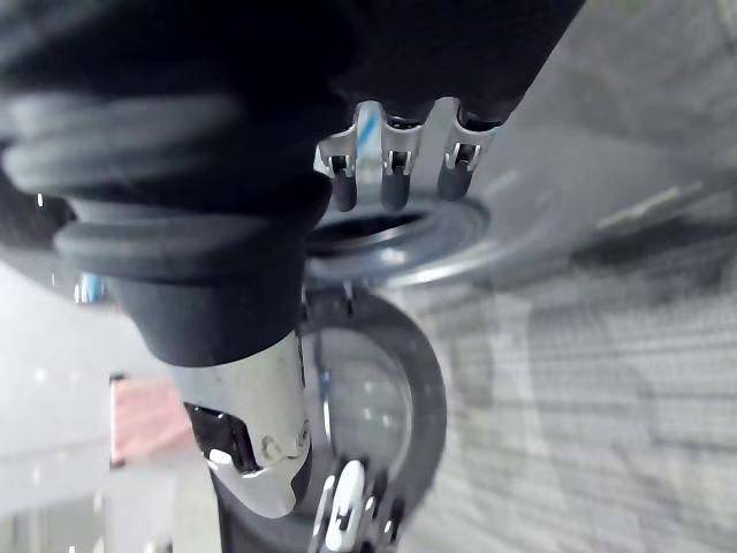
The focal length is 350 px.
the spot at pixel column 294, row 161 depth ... 0.06 metres
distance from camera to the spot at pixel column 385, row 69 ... 0.06 metres
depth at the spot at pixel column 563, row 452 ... 0.64 metres
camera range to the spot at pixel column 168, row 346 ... 0.08 metres
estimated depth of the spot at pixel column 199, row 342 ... 0.07 metres
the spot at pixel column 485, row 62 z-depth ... 0.07 metres
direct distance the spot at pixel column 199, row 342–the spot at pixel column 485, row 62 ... 0.08 metres
